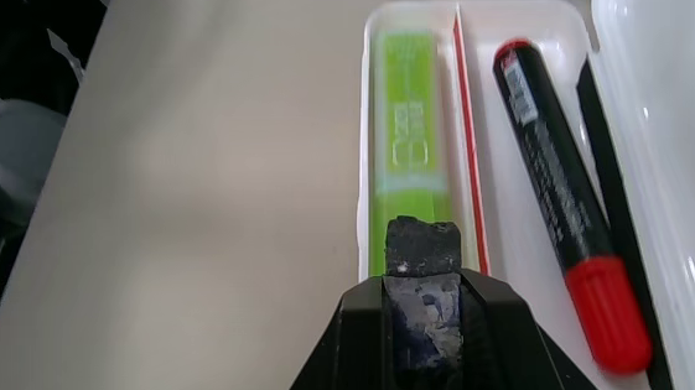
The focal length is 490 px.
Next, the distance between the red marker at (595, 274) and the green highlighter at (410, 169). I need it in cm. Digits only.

6.9

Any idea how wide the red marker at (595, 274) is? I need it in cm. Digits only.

1.6

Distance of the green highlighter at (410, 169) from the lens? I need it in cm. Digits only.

16.9

